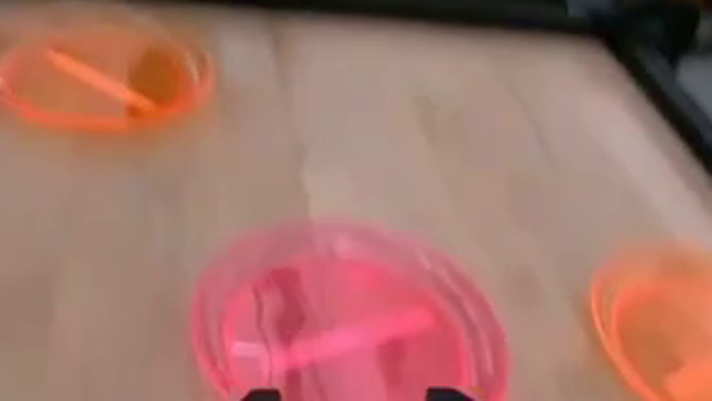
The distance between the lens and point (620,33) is 72 centimeters.
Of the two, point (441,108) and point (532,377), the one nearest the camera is point (532,377).
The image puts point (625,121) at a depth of 63 centimeters.
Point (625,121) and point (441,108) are 15 centimeters apart.
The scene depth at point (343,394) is 36 centimeters.
